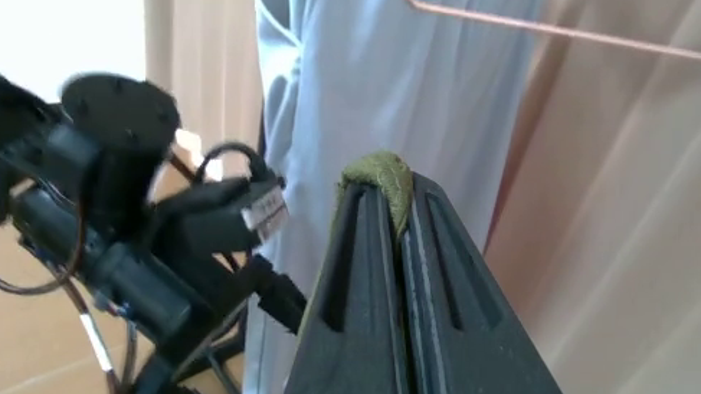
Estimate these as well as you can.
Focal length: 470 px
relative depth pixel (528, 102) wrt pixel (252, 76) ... -440 mm
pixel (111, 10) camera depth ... 1251 mm
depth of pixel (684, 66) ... 472 mm
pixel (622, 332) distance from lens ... 604 mm
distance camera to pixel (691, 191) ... 501 mm
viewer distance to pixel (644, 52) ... 492 mm
